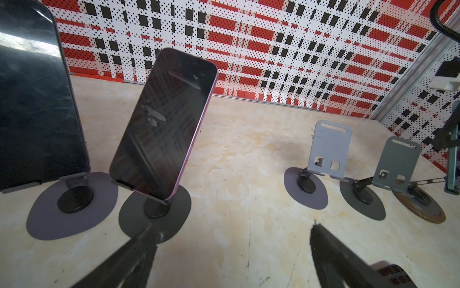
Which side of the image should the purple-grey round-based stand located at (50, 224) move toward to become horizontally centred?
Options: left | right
right
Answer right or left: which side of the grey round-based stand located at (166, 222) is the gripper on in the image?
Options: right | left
right
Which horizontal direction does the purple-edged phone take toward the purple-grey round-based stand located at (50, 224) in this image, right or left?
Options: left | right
left
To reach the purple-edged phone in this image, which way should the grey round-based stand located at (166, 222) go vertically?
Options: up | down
up
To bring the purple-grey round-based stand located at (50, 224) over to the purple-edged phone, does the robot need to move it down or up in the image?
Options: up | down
up
